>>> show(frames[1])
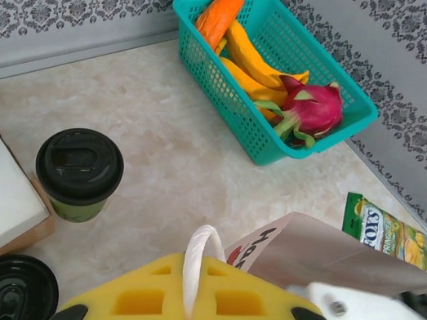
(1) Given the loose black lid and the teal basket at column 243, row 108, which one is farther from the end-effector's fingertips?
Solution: The teal basket
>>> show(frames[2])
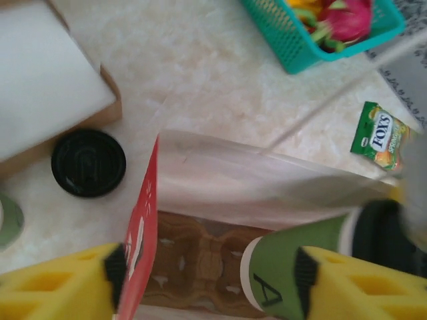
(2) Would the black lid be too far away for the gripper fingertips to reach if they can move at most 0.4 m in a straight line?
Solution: No
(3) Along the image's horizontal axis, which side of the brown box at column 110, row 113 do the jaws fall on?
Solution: Right
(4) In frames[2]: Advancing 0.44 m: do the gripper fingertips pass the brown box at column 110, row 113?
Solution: Yes
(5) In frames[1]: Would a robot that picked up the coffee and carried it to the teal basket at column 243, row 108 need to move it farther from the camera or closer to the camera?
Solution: Farther
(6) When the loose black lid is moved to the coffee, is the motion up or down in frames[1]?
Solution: Up
